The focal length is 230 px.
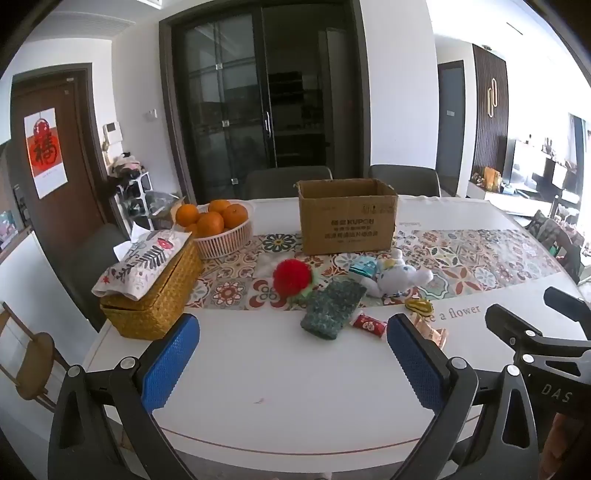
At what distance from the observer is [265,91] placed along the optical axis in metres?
1.408

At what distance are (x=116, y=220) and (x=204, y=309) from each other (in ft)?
6.098

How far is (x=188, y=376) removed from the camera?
318 mm

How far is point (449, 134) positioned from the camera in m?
2.582

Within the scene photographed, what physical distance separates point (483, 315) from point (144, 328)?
0.704 metres

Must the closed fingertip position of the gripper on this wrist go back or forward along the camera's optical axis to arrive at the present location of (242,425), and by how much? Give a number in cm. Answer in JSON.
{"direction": "forward", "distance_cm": 12.1}

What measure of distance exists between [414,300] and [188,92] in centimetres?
203.9

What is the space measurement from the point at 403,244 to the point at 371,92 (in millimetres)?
1349

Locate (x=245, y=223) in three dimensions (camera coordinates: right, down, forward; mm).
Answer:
(-127, -74, 602)

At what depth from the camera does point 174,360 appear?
7.9 cm

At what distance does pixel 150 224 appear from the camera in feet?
5.748

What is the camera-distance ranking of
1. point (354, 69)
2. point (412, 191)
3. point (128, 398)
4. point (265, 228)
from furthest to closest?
point (354, 69) → point (412, 191) → point (265, 228) → point (128, 398)

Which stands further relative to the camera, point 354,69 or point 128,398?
point 354,69

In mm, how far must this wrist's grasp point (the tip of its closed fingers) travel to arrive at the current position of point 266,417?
248

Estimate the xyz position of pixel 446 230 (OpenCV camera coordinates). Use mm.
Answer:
(514, -69, 636)

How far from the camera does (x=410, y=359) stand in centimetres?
8.0

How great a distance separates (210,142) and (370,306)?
5.936 feet

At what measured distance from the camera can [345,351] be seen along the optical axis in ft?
1.147

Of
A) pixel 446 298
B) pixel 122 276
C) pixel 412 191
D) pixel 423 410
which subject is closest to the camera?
pixel 423 410

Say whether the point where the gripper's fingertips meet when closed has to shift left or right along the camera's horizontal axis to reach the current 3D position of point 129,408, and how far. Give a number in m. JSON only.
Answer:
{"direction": "left", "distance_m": 0.050}

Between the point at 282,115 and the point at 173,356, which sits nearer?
the point at 173,356

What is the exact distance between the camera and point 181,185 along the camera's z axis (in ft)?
5.786

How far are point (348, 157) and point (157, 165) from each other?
1690 millimetres

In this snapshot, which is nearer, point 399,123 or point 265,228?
point 265,228

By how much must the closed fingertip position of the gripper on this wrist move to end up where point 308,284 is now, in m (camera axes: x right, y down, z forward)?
(0.032, 0.032, 0.324)

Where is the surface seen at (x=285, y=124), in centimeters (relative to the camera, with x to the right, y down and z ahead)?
(-6.0, -105.9, 170.0)

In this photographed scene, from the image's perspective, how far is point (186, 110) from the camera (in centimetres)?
147.9
